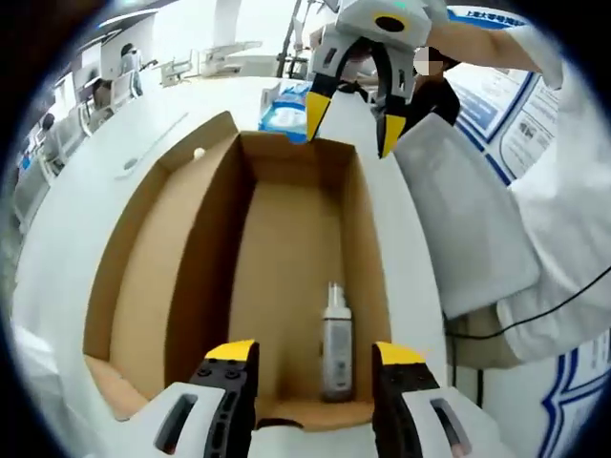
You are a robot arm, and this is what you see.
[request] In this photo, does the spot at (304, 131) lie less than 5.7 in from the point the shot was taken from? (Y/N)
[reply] N
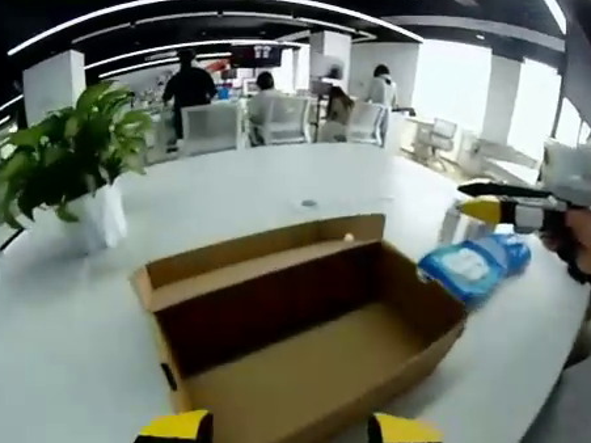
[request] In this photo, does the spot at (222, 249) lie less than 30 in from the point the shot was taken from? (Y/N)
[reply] Y
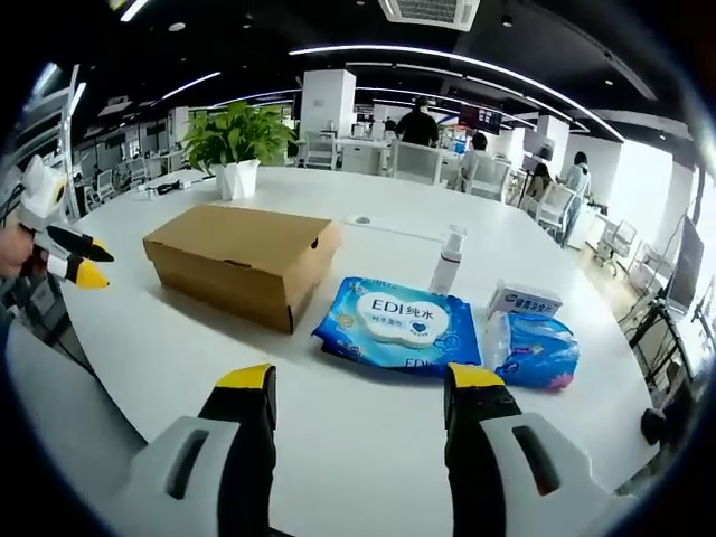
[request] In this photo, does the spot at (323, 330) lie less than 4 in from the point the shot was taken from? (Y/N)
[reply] N
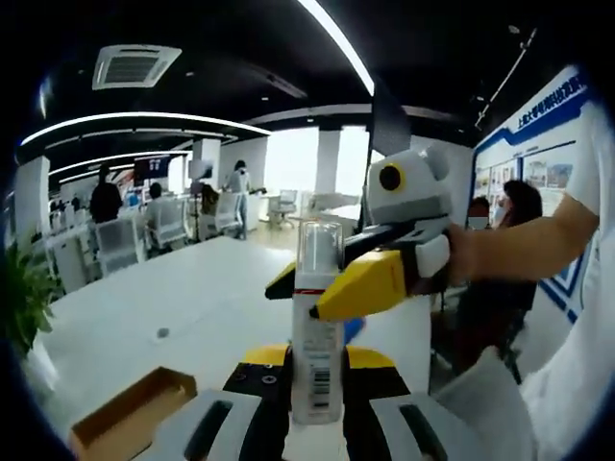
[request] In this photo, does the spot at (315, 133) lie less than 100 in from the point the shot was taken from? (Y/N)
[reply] N
